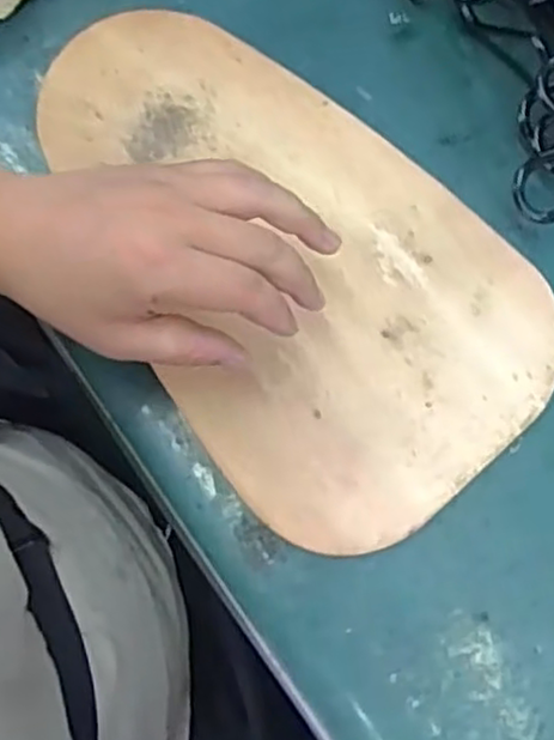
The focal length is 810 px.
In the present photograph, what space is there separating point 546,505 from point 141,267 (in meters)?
0.268

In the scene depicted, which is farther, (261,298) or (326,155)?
(326,155)

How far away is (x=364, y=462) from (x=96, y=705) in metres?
0.182

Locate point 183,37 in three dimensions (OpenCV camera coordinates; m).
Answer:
(-0.057, -0.206, 0.499)

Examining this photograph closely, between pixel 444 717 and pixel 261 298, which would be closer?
pixel 261 298

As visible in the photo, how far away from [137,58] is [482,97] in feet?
0.713

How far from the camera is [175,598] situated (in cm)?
56.2

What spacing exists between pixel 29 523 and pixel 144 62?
28.0 centimetres

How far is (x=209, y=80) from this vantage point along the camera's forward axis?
49.3 cm

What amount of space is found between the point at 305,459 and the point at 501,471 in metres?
0.114

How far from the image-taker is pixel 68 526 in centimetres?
45.0

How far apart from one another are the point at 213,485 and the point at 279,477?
0.038 m

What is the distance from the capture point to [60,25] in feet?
1.723

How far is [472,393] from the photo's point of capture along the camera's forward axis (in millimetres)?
463

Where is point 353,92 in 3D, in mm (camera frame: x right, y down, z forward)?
(49, -176, 506)

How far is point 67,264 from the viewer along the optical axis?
0.364 m

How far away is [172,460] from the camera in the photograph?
47.4cm

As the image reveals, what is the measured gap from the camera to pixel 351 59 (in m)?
0.510

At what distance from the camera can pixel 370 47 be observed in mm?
512

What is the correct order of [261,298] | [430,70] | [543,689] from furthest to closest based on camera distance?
[430,70], [543,689], [261,298]

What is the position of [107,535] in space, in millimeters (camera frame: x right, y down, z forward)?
(-93, 92, 467)

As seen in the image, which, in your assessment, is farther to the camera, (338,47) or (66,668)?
(338,47)

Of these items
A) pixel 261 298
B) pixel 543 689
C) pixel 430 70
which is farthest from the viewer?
pixel 430 70
